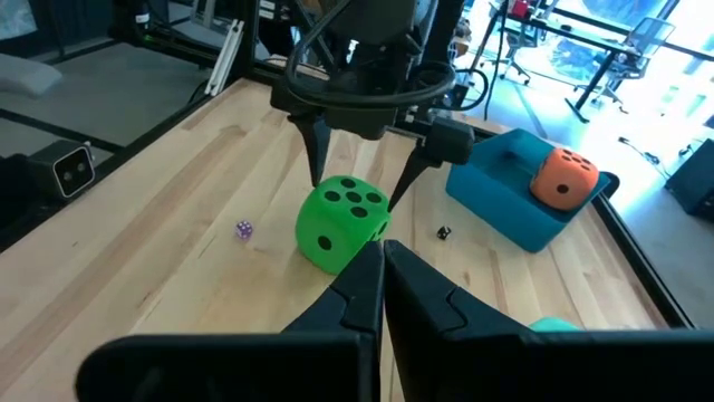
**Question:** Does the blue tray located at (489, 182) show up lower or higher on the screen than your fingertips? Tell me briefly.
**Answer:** The blue tray located at (489, 182) is higher in the photo.

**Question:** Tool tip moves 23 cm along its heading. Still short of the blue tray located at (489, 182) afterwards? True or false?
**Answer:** True

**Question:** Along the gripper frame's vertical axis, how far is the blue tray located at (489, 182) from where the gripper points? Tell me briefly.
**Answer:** You'd move 10.4 cm down.

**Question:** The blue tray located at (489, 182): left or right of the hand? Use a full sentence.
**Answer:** The blue tray located at (489, 182) lies to the gripper's right.

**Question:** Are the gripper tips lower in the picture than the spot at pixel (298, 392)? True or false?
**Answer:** False.

